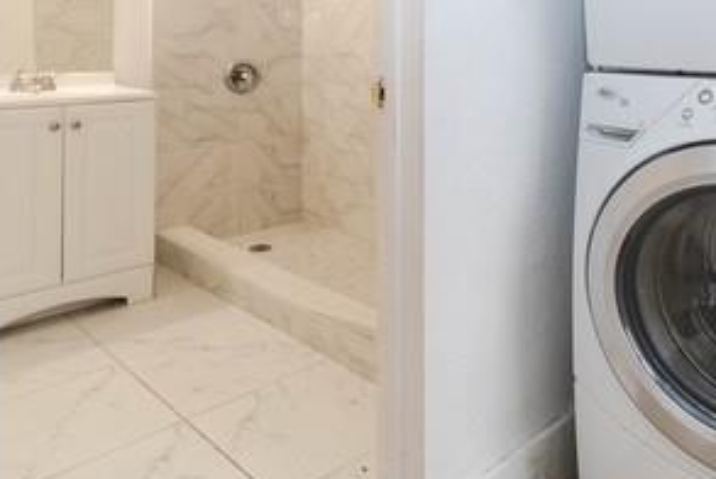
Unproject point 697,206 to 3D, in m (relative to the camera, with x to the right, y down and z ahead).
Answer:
(0.54, -0.06, 0.97)

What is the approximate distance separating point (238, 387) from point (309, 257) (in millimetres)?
986

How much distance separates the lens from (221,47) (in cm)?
293

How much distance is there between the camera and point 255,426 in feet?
5.53

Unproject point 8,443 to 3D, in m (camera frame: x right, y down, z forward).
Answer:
(-0.81, 0.45, 1.66)

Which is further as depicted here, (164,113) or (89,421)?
(164,113)

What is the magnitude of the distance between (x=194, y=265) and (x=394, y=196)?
5.77ft

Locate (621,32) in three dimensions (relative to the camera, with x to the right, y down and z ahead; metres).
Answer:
(0.45, -0.35, 1.01)

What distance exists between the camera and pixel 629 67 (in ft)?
3.33

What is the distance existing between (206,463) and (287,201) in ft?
6.24

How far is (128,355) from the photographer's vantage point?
2.10 meters

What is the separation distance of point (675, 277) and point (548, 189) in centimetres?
30

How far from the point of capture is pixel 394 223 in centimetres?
107

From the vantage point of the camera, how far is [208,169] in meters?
3.03

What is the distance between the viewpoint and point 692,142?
2.97 feet

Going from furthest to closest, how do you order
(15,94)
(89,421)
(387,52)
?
(15,94)
(89,421)
(387,52)

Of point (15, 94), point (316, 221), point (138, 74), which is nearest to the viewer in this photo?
point (15, 94)

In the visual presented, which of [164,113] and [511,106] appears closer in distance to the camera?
[511,106]

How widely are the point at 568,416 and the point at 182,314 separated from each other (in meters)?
1.46

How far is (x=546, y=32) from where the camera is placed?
47.0 inches

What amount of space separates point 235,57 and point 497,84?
2.14 m

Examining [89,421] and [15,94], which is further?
[15,94]

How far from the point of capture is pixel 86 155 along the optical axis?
2.26m
